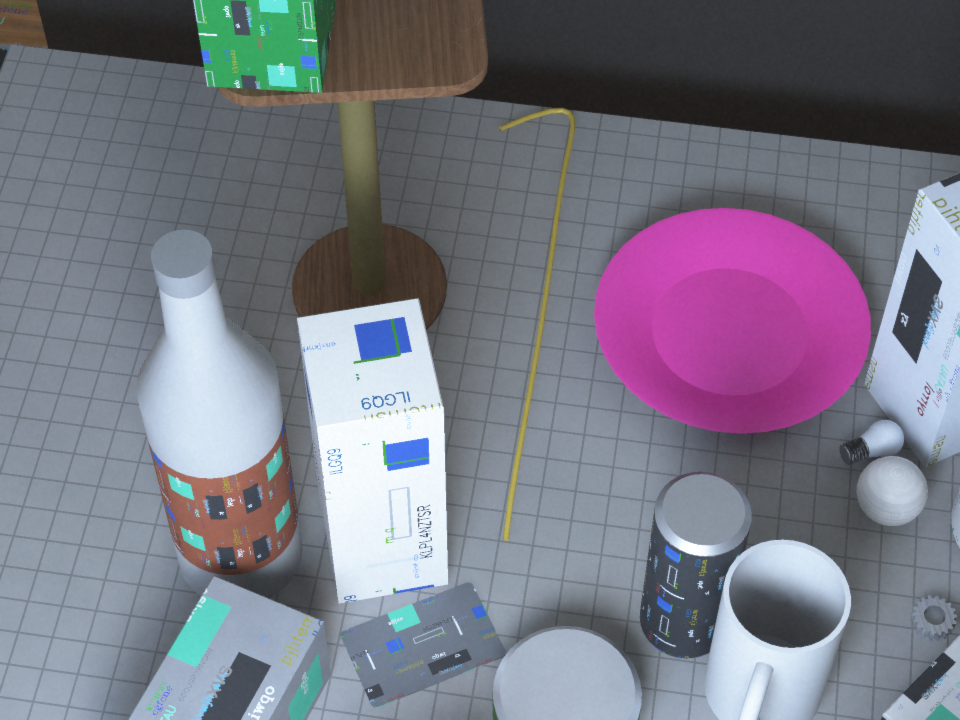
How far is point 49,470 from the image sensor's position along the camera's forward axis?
1.289 metres

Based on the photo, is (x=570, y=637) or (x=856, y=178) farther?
(x=856, y=178)

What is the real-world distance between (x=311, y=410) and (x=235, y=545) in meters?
0.103

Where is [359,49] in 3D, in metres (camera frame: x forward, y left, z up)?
(1.105, 0.065, 0.167)

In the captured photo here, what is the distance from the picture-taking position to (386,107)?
4.785ft

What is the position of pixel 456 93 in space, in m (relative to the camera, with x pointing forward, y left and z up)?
(1.095, 0.013, 0.142)

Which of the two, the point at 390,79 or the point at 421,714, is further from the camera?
the point at 421,714

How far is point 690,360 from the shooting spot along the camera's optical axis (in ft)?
4.369

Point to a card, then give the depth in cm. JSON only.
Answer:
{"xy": [422, 644], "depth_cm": 122.1}

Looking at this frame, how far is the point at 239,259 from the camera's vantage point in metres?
1.383

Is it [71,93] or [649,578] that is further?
[71,93]

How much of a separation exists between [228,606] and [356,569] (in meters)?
0.086

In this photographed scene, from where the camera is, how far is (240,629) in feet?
3.768

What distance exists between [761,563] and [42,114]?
630mm

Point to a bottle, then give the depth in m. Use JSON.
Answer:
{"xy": [217, 431], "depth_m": 1.079}

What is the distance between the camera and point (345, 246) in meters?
1.379

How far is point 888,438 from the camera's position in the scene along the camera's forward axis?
127.7 cm

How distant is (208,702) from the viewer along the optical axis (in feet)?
3.686

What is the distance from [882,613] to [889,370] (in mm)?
155
